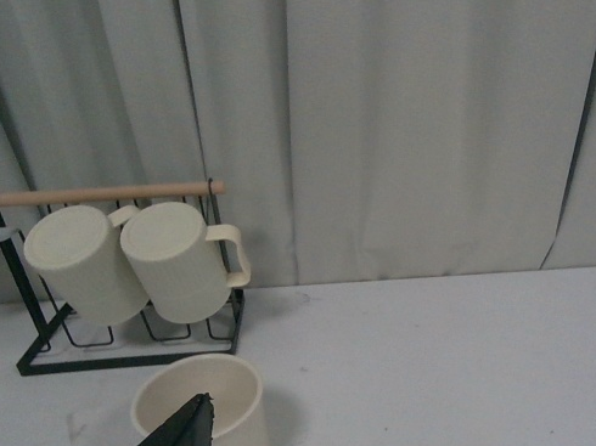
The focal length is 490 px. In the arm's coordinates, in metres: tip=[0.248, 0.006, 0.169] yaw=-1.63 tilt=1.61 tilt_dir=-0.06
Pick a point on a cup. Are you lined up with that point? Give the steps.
Cup: at (73, 248)
Spot straight below the gripper: below the picture
Error right in the picture ≈ -0.249 m
Error up in the picture ≈ 0.305 m
Picture right, in the arm's axes = (cos(yaw), sin(yaw)) = (cos(-1.63), sin(-1.63)) = (-0.059, -0.998)
Picture up, in the arm's axes = (-sin(yaw), cos(yaw)) = (0.998, -0.059)
Move = error right × picture right + error up × picture up = -0.249 × (-0.059, -0.998) + 0.305 × (0.998, -0.059) = (0.319, 0.231) m
Goal = tip + move = (0.248, 0.006) + (0.319, 0.231) = (0.567, 0.237) m
Length of the move = √(0.319² + 0.231²) = 0.394 m
Lined up (within 0.02 m)? 0.394 ≥ 0.02, so no
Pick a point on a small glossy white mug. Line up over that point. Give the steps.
Small glossy white mug: at (168, 242)
Spot straight below the gripper: below the picture
Error right in the picture ≈ -0.171 m
Error up in the picture ≈ 0.315 m
Picture right, in the arm's axes = (cos(yaw), sin(yaw)) = (cos(-1.63), sin(-1.63)) = (-0.059, -0.998)
Picture up, in the arm's axes = (-sin(yaw), cos(yaw)) = (0.998, -0.059)
Move = error right × picture right + error up × picture up = -0.171 × (-0.059, -0.998) + 0.315 × (0.998, -0.059) = (0.324, 0.152) m
Goal = tip + move = (0.248, 0.006) + (0.324, 0.152) = (0.572, 0.158) m
Length of the move = √(0.324² + 0.152²) = 0.358 m
Lined up already (within 0.02 m)? 0.358 ≥ 0.02, so no
